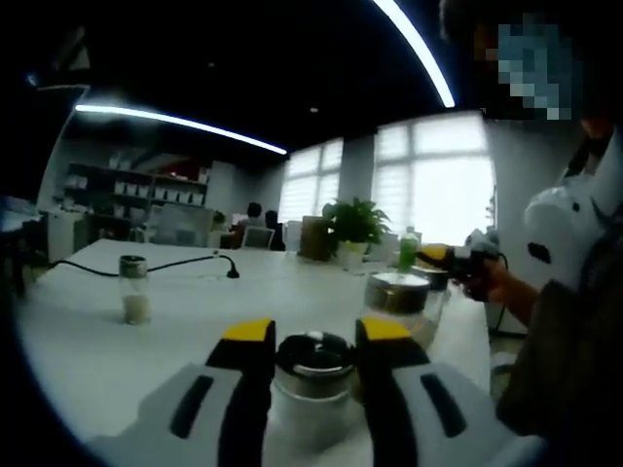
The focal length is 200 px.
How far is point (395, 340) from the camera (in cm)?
8.5
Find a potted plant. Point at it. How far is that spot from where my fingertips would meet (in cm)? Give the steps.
Where the fingertips would meet: pixel (312, 309), depth ≈ 12.4 cm
Potted plant: pixel (357, 226), depth ≈ 103.1 cm
Ahead = object depth − fingertip depth = 103.1 − 12.4 = 90.7 cm
Right of the fingertips ≈ 21.3 cm
Down from the fingertips ≈ -7.5 cm
Straight-line distance = √(ahead² + right² + down²) = √(90.7² + 21.3² + (-7.5)²) = 93.5 cm
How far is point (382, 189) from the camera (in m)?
2.760
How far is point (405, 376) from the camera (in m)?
0.056
